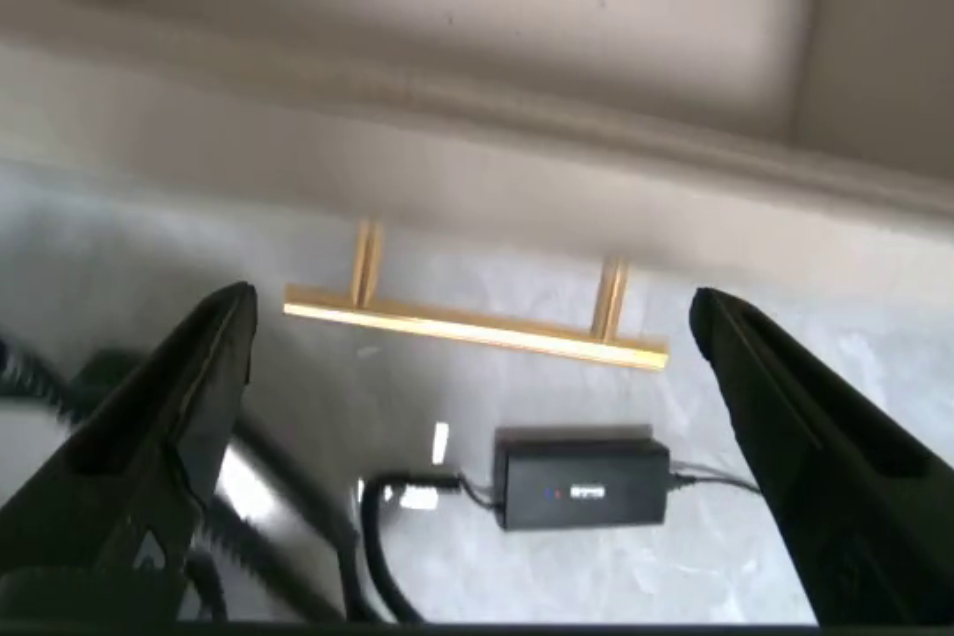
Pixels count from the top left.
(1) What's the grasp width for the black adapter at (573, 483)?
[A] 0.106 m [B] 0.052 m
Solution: [A]
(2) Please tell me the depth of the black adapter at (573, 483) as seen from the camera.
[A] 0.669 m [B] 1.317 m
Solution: [A]
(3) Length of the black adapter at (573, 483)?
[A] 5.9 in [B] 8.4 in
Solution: [B]
